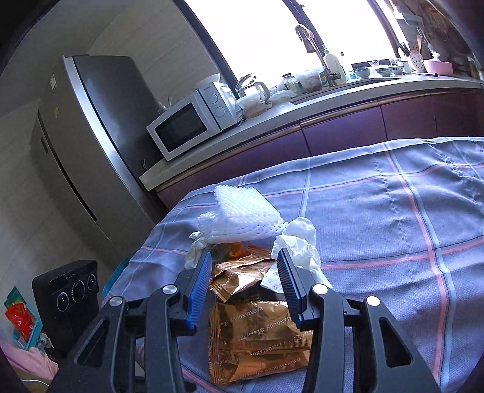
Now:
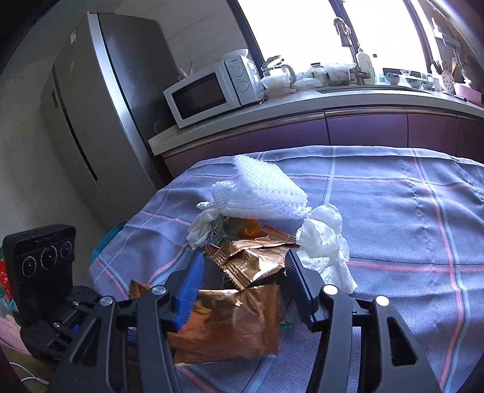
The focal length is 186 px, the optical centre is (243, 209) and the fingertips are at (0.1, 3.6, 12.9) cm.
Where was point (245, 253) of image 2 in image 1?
[227, 272]
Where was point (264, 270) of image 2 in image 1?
[242, 285]
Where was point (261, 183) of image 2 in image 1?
[235, 211]
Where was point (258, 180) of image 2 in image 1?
[233, 208]
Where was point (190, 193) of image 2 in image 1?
[183, 225]
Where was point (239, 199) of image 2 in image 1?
[220, 227]
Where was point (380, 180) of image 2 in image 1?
[353, 183]
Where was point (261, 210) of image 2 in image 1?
[241, 234]
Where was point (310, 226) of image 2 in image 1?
[281, 241]
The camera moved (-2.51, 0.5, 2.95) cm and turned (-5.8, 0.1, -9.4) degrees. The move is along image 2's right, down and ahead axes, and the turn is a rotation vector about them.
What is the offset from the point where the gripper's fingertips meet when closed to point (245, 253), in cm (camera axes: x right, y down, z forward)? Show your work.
Match in image 1: (227, 272)
Lens distortion: small
Corrected for the turn = (227, 272) rotated by (5.8, -0.1, 9.4) degrees = (219, 248)
Disparity in x = 219 - 245 = -26 px
Pixels from centre = 219 - 243 = -24 px
Depth = (focal length * move right - pixels from centre * move ahead) / disparity = (186 * (-2.51) - (-24) * 2.95) / (-26) = (-466.86 - (-70.8)) / (-26) = -396.06 / (-26) = 15.2 cm
Right of the camera = (x - centre x) * depth / focal length = (245 - 243) * 15.2 / 186 = 0.2 cm
Down from the camera = (y - centre y) * depth / focal length = (253 - 209) * 15.2 / 186 = 3.6 cm
From the fingertips = (right, down, depth) - fingertips = (0.2, 3.6, 15.2) - (0.1, 3.6, 12.9) = (0.1, 0.0, 2.3) cm
Would the fingertips close on that exact spot? no
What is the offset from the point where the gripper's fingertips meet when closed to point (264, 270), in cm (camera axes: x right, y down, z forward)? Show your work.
Match in image 1: (242, 285)
Lens distortion: small
Corrected for the turn = (242, 285) rotated by (5.8, -0.1, 9.4) degrees = (231, 263)
Disparity in x = 231 - 264 = -33 px
Pixels from centre = 231 - 243 = -12 px
Depth = (focal length * move right - pixels from centre * move ahead) / disparity = (186 * (-2.51) - (-12) * 2.95) / (-33) = (-466.86 - (-35.4)) / (-33) = -431.46 / (-33) = 13.1 cm
Right of the camera ≈ 1.5 cm
Down from the camera ≈ 4.5 cm
From the fingertips = (right, down, depth) - fingertips = (1.5, 4.5, 13.1) - (0.1, 3.6, 12.9) = (1.4, 0.9, 0.2) cm
Would the fingertips close on that exact spot? yes
